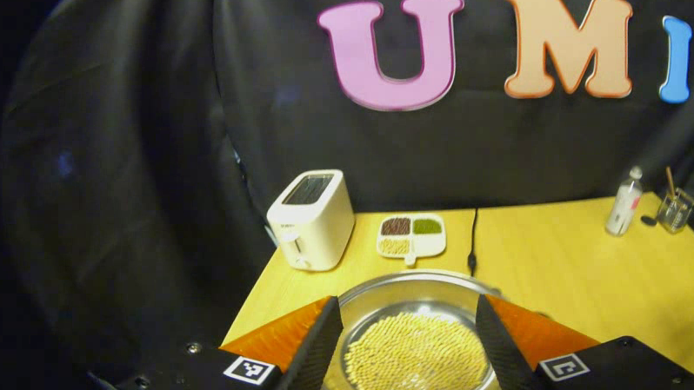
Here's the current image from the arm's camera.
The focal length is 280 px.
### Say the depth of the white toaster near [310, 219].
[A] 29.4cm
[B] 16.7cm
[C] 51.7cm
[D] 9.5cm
C

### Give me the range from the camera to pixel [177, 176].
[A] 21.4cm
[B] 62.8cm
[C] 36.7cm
B

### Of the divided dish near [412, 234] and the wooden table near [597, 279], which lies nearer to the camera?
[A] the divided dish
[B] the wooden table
B

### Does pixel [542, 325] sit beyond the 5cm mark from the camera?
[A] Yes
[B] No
A

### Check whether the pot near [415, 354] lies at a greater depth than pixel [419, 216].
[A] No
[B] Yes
A

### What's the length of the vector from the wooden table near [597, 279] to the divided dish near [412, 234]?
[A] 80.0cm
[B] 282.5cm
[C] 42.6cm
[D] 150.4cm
C

